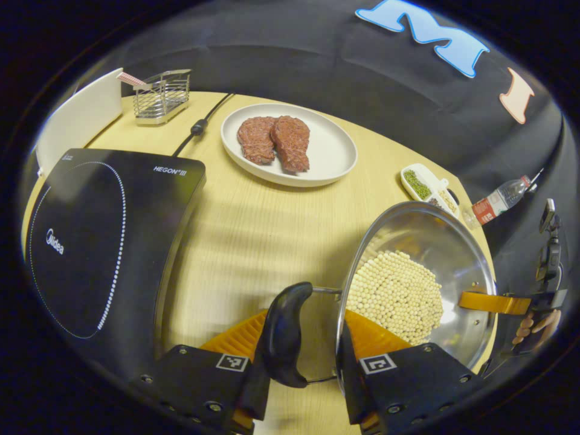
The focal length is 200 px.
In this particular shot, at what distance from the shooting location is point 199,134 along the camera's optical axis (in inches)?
9.38

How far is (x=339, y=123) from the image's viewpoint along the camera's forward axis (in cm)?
40.8

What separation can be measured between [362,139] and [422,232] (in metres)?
0.294

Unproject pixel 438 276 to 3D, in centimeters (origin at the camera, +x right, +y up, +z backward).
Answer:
(21.6, -9.8, -20.8)

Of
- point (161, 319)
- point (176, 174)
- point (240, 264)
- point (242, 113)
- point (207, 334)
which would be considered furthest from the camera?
point (242, 113)

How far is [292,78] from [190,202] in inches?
16.82

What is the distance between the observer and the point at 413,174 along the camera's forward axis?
347 millimetres

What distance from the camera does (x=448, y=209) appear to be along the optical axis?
320 millimetres

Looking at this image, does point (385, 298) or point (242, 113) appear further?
point (242, 113)

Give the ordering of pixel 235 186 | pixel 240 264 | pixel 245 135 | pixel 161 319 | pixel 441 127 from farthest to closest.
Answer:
1. pixel 441 127
2. pixel 245 135
3. pixel 235 186
4. pixel 240 264
5. pixel 161 319

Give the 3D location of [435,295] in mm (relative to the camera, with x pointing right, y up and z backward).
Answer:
(204, -125, -194)

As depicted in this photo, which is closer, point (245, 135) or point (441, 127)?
point (245, 135)

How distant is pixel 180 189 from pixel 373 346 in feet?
0.615

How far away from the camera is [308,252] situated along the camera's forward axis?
20.3cm

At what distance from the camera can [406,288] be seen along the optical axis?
19.1 cm

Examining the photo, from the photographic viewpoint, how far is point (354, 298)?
0.562ft

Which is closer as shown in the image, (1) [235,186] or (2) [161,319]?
(2) [161,319]

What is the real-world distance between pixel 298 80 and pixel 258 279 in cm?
48.2

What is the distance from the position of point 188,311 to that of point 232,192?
6.06 inches

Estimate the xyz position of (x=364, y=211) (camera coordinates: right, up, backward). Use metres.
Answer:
(0.105, 0.010, -0.260)

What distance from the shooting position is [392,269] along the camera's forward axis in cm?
20.1

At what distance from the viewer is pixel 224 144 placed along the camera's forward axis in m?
0.223

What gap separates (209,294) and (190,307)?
0.98 inches
